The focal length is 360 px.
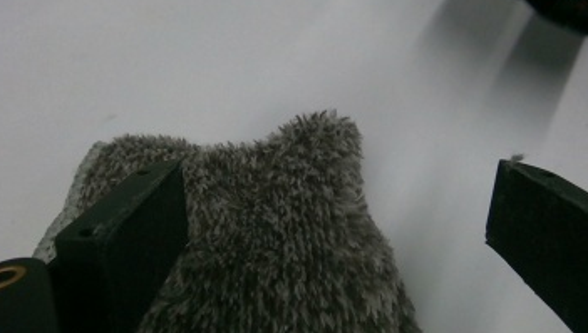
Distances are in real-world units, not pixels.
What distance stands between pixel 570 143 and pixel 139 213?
17.5 cm

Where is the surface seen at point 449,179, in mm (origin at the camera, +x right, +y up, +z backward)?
(66, -6, -152)

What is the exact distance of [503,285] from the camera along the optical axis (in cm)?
13.4

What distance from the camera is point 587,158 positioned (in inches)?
6.01

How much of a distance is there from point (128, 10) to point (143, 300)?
0.183m

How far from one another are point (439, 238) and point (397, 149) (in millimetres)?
41

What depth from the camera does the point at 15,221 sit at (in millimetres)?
153

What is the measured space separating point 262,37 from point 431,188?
0.374 ft

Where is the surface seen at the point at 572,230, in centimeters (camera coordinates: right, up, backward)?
(5.5, -1.3, -7.0)

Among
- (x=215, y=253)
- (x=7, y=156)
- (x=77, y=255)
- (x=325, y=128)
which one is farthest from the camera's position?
(x=7, y=156)

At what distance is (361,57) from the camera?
0.595 ft

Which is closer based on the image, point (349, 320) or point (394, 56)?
point (349, 320)

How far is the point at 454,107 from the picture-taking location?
16.6cm

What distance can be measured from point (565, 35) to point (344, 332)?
0.622 feet

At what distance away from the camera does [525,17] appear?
0.614ft

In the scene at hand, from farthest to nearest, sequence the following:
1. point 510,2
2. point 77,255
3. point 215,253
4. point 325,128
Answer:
point 510,2 > point 325,128 > point 215,253 > point 77,255

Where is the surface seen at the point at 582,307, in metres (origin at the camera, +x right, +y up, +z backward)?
(0.056, -0.027, -0.069)

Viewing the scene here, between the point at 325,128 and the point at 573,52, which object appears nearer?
the point at 325,128

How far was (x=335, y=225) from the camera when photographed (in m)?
0.108

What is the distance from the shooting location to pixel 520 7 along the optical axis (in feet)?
0.624

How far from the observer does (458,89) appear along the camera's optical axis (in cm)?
17.0

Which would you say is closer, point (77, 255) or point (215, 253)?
point (77, 255)

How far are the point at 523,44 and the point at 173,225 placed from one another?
7.46 inches
